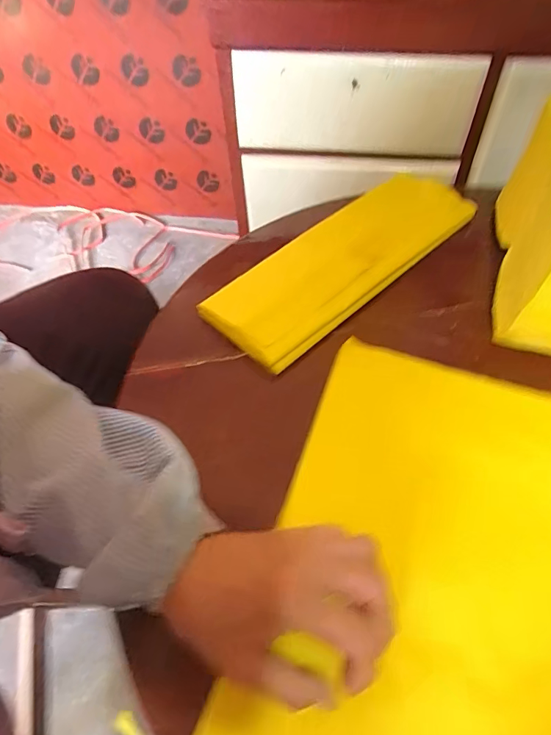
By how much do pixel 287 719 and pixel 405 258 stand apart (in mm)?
444

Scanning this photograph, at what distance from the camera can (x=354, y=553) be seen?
0.877 feet

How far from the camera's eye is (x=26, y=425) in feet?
0.917

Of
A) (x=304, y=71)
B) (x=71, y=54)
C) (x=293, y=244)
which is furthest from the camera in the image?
(x=71, y=54)

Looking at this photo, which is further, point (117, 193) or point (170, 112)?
point (117, 193)

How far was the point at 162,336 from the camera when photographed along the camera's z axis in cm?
45.5

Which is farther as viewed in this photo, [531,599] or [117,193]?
[117,193]

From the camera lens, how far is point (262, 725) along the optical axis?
0.841ft

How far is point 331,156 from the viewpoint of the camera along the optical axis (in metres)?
0.675

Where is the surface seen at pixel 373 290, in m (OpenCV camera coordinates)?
(0.109, -0.086, 0.480)

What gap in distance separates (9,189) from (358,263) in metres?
1.471

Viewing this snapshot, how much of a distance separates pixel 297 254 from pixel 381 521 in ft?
0.973

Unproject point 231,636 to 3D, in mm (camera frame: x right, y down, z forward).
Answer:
(-25, 152, 243)

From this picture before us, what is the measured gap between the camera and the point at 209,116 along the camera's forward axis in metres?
1.145

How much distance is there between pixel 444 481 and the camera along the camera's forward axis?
34.0cm

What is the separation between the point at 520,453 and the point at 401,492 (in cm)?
10.0

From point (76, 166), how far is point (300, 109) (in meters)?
0.979

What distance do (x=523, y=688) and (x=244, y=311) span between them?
0.361 m

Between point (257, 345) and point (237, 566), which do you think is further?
point (257, 345)

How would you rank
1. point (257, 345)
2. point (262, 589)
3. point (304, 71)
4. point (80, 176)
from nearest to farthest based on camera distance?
1. point (262, 589)
2. point (257, 345)
3. point (304, 71)
4. point (80, 176)

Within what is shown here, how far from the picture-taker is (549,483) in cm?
32.8

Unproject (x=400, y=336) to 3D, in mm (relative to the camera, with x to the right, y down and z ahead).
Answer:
(129, -32, 445)

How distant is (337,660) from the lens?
0.264 metres
